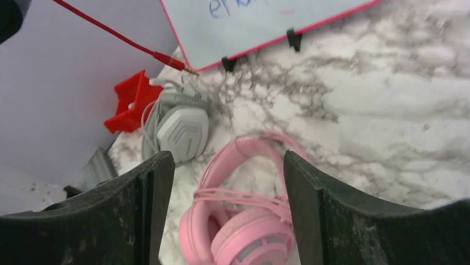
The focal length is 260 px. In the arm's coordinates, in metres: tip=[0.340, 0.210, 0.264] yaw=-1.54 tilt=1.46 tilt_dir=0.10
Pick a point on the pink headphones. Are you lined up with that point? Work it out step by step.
Pink headphones: pixel (250, 238)
Where the gripper would land if lowered straight down: (338, 224)
Gap right in the picture ≈ -0.076 m
Gap up in the picture ≈ -0.020 m
Picture right, in the arm's axes = (cos(yaw), sin(yaw)) = (cos(-1.54), sin(-1.54)) = (0.031, -1.000)
Picture up, in the arm's axes = (-sin(yaw), cos(yaw)) = (1.000, 0.031)
Move = gap right * picture right + gap up * picture up = -0.076 * (0.031, -1.000) + (-0.020) * (1.000, 0.031) = (-0.022, 0.075) m
Target = tip + move = (0.340, 0.210) + (-0.022, 0.075) = (0.318, 0.285) m
Distance to move = sqrt((-0.022)^2 + 0.075^2) = 0.078 m
Lined up (within 0.02 m)? 0.078 >= 0.02, so no
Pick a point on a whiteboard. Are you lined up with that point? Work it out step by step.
Whiteboard: pixel (232, 15)
Where the gripper would land if lowered straight down: (338, 224)
Gap right in the picture ≈ -0.095 m
Gap up in the picture ≈ 0.381 m
Picture right, in the arm's axes = (cos(yaw), sin(yaw)) = (cos(-1.54), sin(-1.54)) = (0.031, -1.000)
Picture up, in the arm's axes = (-sin(yaw), cos(yaw)) = (1.000, 0.031)
Move = gap right * picture right + gap up * picture up = -0.095 * (0.031, -1.000) + 0.381 * (1.000, 0.031) = (0.378, 0.107) m
Target = tip + move = (0.340, 0.210) + (0.378, 0.107) = (0.718, 0.317) m
Distance to move = sqrt(0.378^2 + 0.107^2) = 0.393 m
Lined up (within 0.02 m)? 0.393 >= 0.02, so no
